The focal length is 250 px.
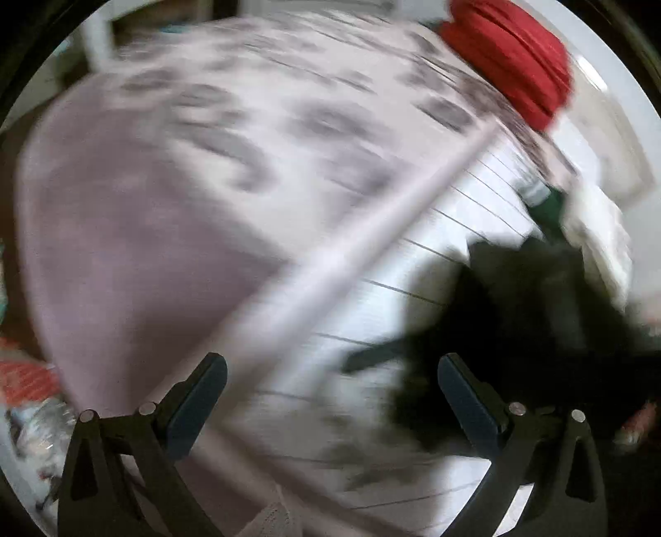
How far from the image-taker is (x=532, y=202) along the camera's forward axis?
493mm

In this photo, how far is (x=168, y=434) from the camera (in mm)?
54

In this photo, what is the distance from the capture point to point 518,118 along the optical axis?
738 mm

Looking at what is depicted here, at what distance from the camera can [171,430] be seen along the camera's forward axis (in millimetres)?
56
